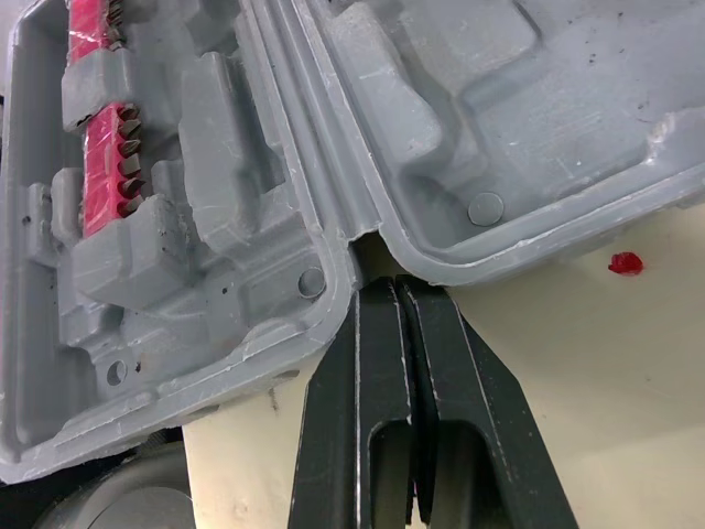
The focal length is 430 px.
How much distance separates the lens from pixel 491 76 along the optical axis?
0.095 meters

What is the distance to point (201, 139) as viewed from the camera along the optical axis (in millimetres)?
117

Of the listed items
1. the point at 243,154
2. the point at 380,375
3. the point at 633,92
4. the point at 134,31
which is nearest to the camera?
the point at 380,375

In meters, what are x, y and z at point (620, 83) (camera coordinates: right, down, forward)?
(0.054, -0.036, 0.086)

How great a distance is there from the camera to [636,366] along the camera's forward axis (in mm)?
91

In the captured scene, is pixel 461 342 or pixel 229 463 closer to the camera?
pixel 461 342

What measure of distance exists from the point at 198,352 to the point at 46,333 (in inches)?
2.11

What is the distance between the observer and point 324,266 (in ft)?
0.269

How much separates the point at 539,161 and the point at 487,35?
0.031 m

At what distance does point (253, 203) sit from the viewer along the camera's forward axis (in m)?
0.109

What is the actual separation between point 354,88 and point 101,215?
0.262 feet

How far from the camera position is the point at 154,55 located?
152mm

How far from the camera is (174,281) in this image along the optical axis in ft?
0.370

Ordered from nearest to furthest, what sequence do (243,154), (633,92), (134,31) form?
(633,92), (243,154), (134,31)

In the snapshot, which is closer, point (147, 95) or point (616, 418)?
point (616, 418)

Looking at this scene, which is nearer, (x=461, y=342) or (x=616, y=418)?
(x=461, y=342)

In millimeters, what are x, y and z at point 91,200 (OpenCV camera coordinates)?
(-76, -19, 126)

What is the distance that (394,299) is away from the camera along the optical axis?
8.5 centimetres

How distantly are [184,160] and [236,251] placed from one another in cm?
3.1

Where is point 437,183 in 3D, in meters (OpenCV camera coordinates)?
(0.018, -0.017, 0.093)

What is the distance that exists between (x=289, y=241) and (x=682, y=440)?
0.094m

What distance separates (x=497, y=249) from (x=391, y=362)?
0.026 metres

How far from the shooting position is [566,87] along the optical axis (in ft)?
0.299
